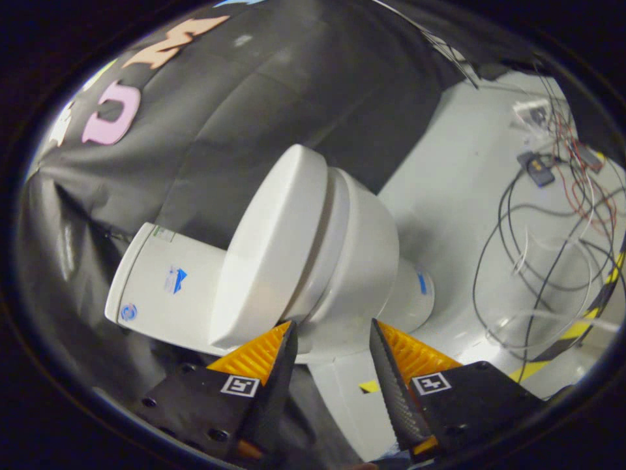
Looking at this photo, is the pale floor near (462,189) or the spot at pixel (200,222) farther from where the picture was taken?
spot at pixel (200,222)
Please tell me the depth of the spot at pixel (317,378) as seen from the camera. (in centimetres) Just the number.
62
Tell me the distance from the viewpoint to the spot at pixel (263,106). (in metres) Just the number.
0.52
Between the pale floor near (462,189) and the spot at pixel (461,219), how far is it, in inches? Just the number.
4
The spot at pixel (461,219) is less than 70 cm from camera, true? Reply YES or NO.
YES
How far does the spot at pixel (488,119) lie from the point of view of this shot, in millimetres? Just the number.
458
